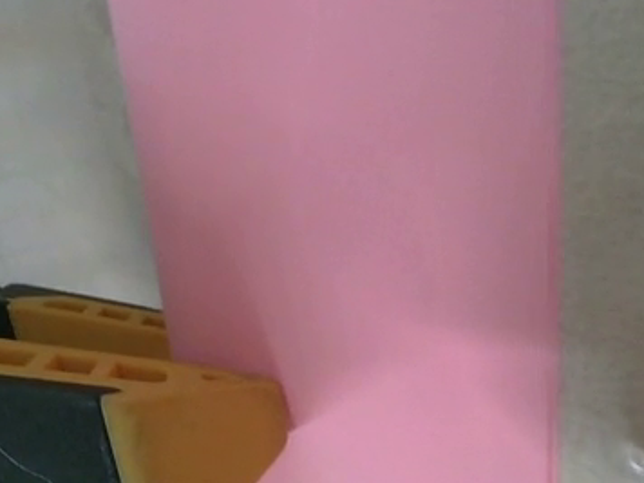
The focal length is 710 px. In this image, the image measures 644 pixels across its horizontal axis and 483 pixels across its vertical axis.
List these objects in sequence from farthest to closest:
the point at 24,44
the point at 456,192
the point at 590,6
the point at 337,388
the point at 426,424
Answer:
the point at 24,44 → the point at 337,388 → the point at 426,424 → the point at 456,192 → the point at 590,6

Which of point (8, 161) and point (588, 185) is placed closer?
point (588, 185)

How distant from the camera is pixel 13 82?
0.283 metres

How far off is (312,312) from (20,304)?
0.072 meters

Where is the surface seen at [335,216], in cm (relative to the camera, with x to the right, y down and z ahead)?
(0.3, -0.4, 13.1)

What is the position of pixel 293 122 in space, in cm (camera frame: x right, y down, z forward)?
(-0.5, -2.2, 13.4)

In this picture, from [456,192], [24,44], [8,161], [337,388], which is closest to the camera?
[456,192]

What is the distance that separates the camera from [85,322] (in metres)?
0.166

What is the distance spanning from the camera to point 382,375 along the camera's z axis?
0.433 feet

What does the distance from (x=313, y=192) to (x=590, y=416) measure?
0.209 ft

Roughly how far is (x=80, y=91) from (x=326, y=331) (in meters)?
0.129

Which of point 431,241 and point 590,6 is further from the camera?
point 431,241

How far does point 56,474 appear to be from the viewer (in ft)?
0.368

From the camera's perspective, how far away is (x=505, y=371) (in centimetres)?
10.6

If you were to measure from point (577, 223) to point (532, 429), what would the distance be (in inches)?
1.34

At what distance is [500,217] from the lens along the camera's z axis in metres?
0.100

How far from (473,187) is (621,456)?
0.138 ft

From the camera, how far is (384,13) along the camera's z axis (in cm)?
10.8

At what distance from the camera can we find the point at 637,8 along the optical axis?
0.252 feet

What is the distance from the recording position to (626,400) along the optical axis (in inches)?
3.52

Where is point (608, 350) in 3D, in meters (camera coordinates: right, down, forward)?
(0.037, 0.014, 0.090)

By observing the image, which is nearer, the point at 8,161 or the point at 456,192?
the point at 456,192
